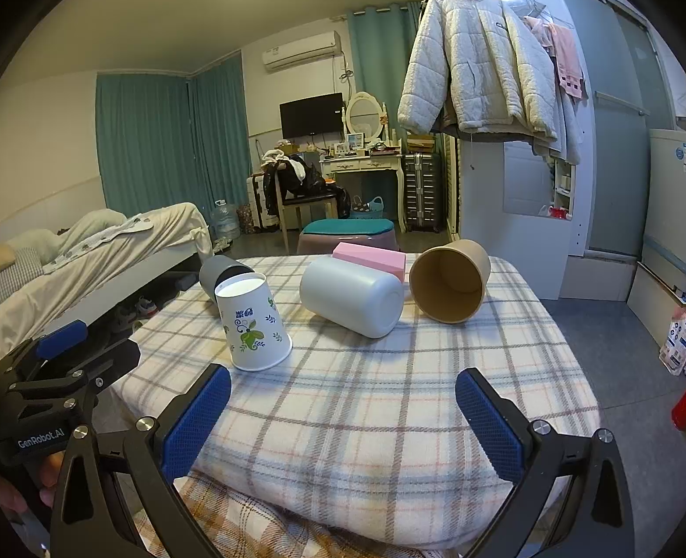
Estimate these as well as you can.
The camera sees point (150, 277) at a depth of 4 feet.
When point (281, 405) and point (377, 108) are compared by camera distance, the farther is point (377, 108).
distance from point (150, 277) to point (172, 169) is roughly 8 feet
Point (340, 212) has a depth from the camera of 6 feet.
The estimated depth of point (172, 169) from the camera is 9 feet.
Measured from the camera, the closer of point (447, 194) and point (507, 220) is point (507, 220).
